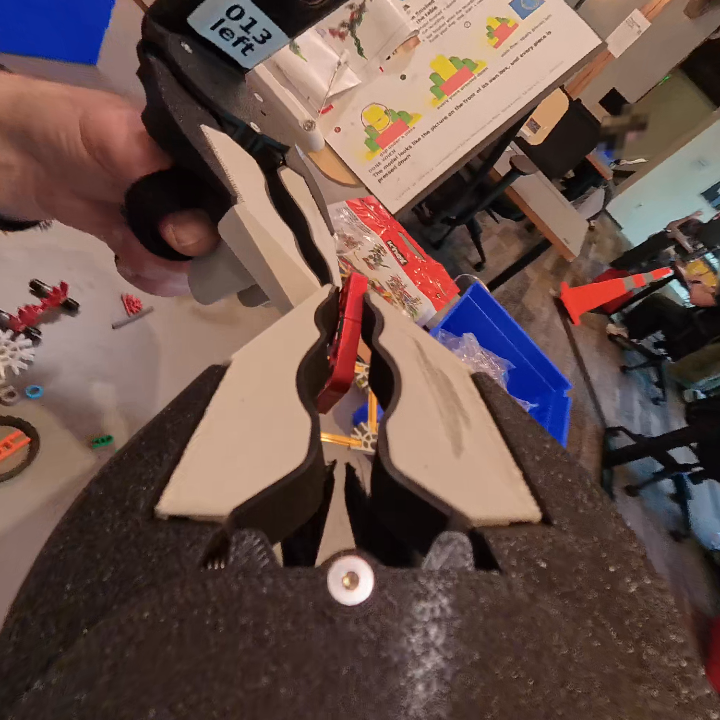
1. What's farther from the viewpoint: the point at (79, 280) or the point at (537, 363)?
the point at (537, 363)
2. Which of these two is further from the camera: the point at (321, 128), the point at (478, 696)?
the point at (321, 128)
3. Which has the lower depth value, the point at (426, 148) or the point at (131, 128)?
the point at (131, 128)
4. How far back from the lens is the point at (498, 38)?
around 371 millimeters
